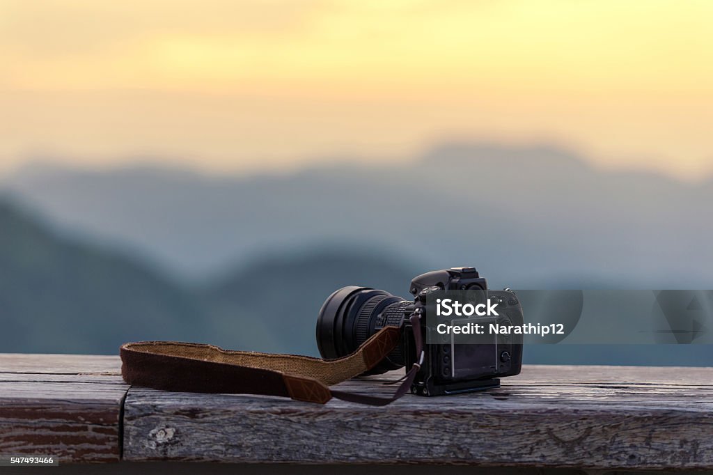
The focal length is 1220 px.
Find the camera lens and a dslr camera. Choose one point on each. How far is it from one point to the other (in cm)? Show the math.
Camera lens: at (359, 323), depth: about 138.3 cm
Dslr camera: at (438, 349), depth: about 127.7 cm
Offset in the image plane: about 8.4 cm
Depth offset = 138.3 - 127.7 = 10.6 cm
Total distance = sqrt(offset in the image plane^2 + depth offset^2) = sqrt(8.4^2 + 10.6^2) = 13.5 cm
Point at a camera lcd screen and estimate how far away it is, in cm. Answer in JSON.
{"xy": [474, 357], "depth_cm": 129.8}
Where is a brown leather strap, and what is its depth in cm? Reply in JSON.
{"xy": [261, 368], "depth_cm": 124.3}
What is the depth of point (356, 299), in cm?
140.5
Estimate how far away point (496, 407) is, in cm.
122.1
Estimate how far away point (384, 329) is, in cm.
131.4
